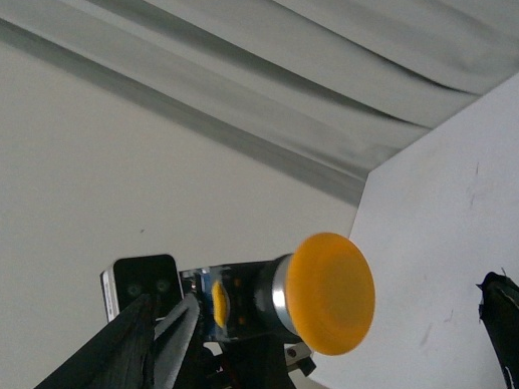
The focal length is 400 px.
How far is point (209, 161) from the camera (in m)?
0.89
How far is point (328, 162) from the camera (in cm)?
95.1
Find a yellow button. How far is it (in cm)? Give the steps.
Pixel: (330, 292)
Opposite edges: (330, 234), (330, 354)
Span in the image = 354 − 234 = 120 px
True span ≈ 3.5 cm
Depth = focal length × true span ÷ span in the image = 400 × 3.5 ÷ 120 = 11.7 cm
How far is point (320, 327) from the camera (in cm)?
11.5
